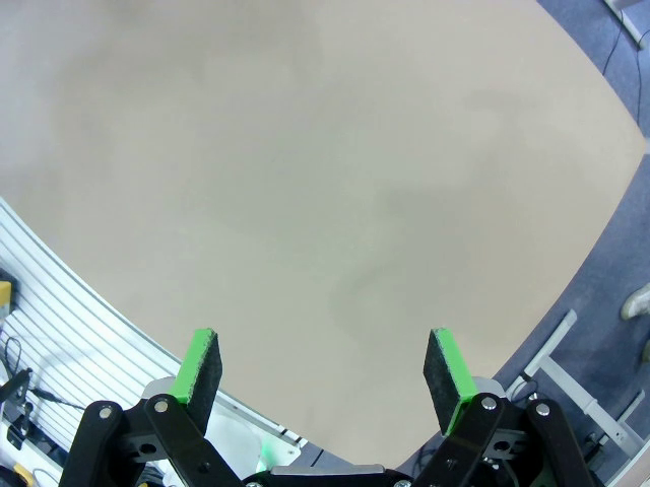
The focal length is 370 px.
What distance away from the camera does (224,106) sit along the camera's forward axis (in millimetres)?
344

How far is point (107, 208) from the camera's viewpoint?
363mm

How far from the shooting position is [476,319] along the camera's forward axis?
39.3cm

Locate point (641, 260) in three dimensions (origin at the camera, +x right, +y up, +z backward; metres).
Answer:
(1.484, -0.047, -1.277)

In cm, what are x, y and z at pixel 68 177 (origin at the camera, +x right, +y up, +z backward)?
(-30.3, 8.6, -35.4)

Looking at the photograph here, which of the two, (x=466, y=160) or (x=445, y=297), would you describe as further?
(x=445, y=297)

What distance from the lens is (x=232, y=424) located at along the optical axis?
46.6cm

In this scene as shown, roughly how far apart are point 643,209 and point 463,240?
1.571m

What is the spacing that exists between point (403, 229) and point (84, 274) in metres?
0.374

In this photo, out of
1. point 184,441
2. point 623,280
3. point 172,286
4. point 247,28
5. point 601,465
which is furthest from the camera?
point 601,465

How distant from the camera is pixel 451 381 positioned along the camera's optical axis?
0.104 meters

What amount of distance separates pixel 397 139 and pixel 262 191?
145mm

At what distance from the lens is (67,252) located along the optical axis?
372mm

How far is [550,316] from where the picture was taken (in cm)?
131.7

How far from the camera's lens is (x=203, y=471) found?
7.0 cm

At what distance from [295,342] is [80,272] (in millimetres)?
274

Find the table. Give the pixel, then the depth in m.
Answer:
(306, 183), 0.360 m

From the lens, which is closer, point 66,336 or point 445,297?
point 445,297
